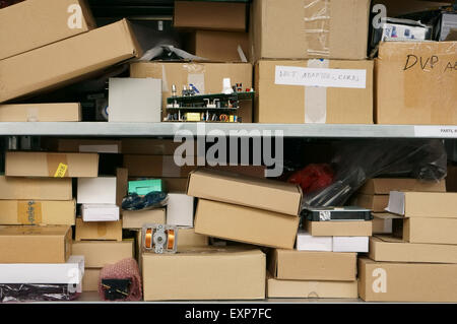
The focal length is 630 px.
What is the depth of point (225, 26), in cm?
191.3
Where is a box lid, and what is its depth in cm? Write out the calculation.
Pixel: (246, 191)
Endpoints: (189, 181), (301, 200)
Size in the image = √((301 − 189)² + (200 − 181)²) = 114 px
Real size ≈ 30.7 cm
Distance from the camera = focal length × real size / size in the image = 630 × 30.7 / 114 = 169.7 cm
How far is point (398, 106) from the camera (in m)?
1.709
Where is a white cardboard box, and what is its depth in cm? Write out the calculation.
Pixel: (134, 100)
Endpoints: (108, 101), (160, 100)
Size in the image = √((160 − 108)² + (101 − 100)²) = 52 px
Real size ≈ 14.5 cm
Distance from the camera = focal length × real size / size in the image = 630 × 14.5 / 52 = 175.7 cm
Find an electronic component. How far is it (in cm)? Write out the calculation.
Pixel: (336, 213)
Endpoints: (302, 213), (371, 213)
Size in the image = 371 − 302 = 69 px
Real size ≈ 19.0 cm
Distance from the camera = focal length × real size / size in the image = 630 × 19.0 / 69 = 173.5 cm
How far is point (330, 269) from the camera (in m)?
1.726
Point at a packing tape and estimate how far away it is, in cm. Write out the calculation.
Pixel: (316, 98)
Endpoints: (314, 123), (318, 60)
Size in the image = √((318 − 314)² + (123 − 60)²) = 63 px
Real size ≈ 17.2 cm
Distance from the camera = focal length × real size / size in the image = 630 × 17.2 / 63 = 172.0 cm
